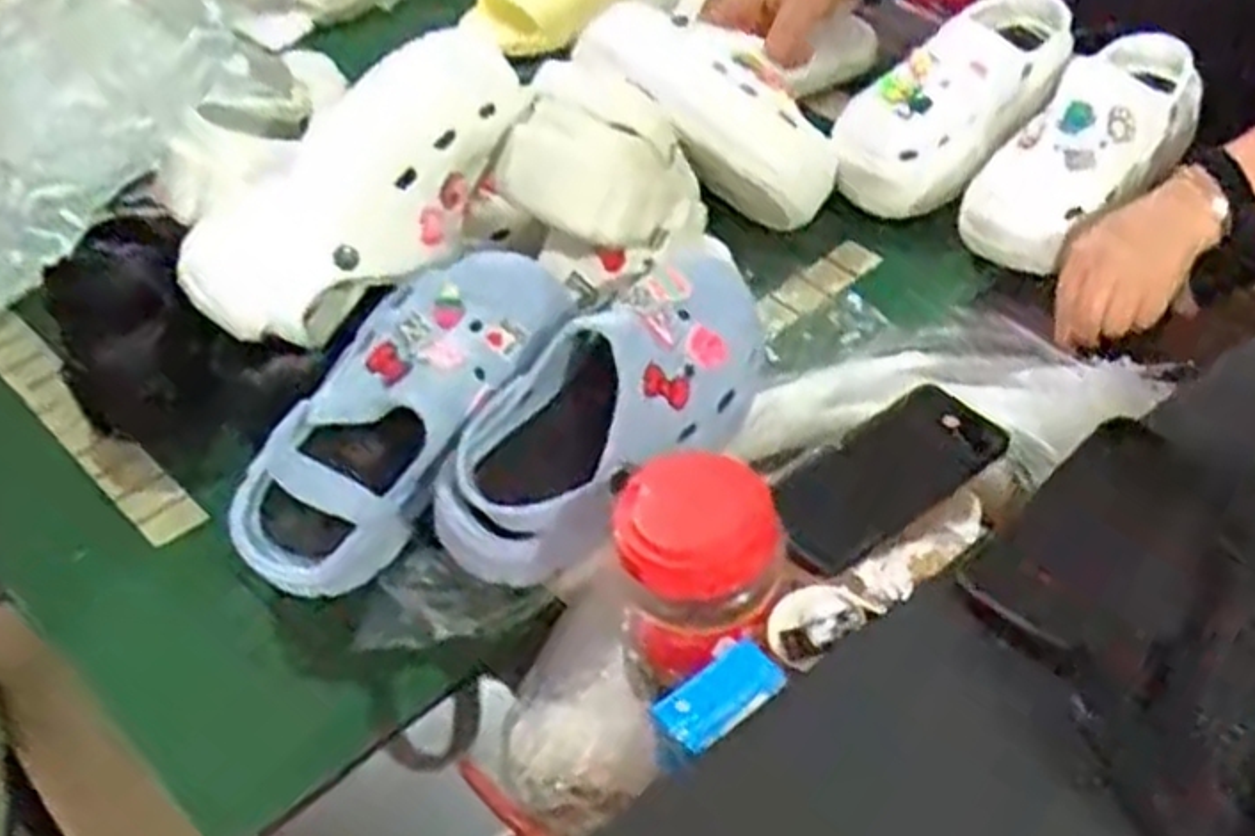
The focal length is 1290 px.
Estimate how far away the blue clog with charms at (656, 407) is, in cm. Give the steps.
Opposite edges: (439, 545), (753, 297)
Real span ≈ 25.1 cm
Span in pixels = √((753 − 439)² + (545 − 297)²) = 400 px
Depth = focal length × real span / span in pixels = 1290 × 25.1 / 400 = 80.9 cm
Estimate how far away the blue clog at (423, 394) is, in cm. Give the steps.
Opposite edges: (509, 251), (270, 586)
Real span ≈ 25.4 cm
Span in pixels = √((509 − 270)² + (586 − 251)²) = 412 px
Depth = focal length × real span / span in pixels = 1290 × 25.4 / 412 = 79.5 cm
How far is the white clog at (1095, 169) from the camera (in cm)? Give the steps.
Opposite edges: (1182, 41), (996, 265)
Real span ≈ 22.5 cm
Span in pixels = √((1182 − 996)² + (265 − 41)²) = 291 px
Depth = focal length × real span / span in pixels = 1290 × 22.5 / 291 = 99.7 cm
